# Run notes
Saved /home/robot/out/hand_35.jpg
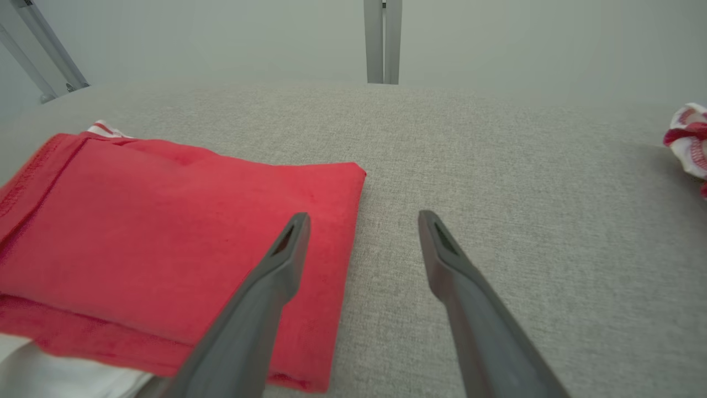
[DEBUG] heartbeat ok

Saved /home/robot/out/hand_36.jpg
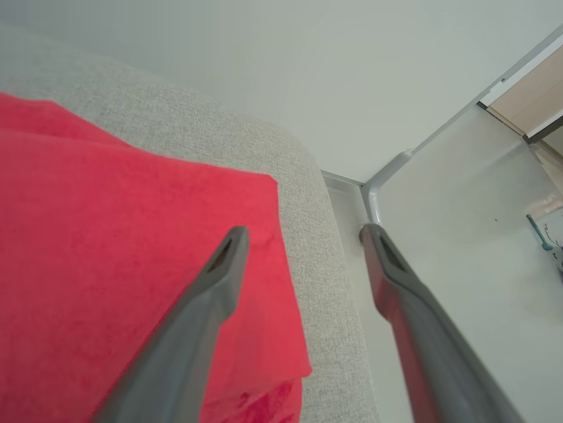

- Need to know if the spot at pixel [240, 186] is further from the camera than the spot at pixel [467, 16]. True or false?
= false
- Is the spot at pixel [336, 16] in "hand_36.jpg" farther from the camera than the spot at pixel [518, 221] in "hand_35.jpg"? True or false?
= true
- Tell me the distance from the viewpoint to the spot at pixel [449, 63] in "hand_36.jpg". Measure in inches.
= 23.1
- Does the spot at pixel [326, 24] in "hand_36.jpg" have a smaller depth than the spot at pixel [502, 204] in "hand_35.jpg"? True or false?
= false
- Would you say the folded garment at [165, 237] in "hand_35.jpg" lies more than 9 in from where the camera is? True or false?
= false
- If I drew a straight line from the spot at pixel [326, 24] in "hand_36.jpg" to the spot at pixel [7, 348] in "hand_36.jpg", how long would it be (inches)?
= 22.9
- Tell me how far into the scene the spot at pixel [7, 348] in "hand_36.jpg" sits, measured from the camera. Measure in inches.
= 3.8
